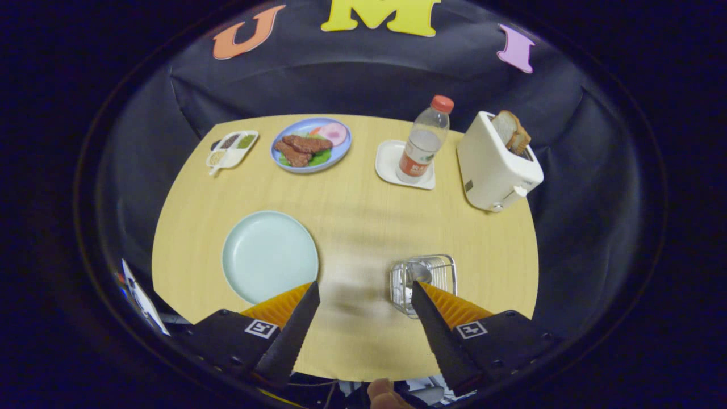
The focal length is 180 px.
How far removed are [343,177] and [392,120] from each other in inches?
11.84

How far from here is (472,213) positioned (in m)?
0.38

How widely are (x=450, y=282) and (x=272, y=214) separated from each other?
0.38 m

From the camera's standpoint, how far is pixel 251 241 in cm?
30.7

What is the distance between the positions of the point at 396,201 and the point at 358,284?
0.676 ft

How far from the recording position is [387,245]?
0.34m

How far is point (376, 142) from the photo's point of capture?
0.46 meters

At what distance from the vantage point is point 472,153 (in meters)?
0.36

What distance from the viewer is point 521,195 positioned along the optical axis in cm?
25.5

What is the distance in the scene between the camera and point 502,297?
28.3 cm

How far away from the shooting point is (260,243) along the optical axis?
308mm

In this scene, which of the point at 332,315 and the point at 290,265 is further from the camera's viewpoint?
the point at 290,265

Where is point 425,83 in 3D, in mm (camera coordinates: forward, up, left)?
(436, 470, -184)

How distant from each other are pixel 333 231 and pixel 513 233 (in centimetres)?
44.4

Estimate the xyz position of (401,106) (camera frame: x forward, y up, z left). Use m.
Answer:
(0.544, 0.418, -0.117)

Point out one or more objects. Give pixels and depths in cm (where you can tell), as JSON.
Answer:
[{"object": "plate", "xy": [266, 253], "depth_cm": 30.3}, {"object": "wire cutlery holder", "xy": [423, 278]}, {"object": "table", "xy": [352, 227], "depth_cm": 35.1}]

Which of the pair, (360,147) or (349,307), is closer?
(349,307)

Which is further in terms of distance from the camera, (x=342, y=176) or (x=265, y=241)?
(x=342, y=176)
